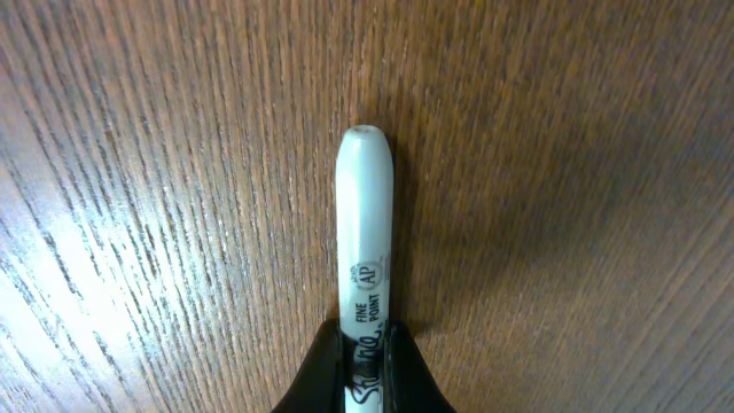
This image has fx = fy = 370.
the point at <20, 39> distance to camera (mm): 63
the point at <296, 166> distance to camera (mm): 79
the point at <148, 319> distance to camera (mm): 96
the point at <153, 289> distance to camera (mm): 91
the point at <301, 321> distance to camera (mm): 100
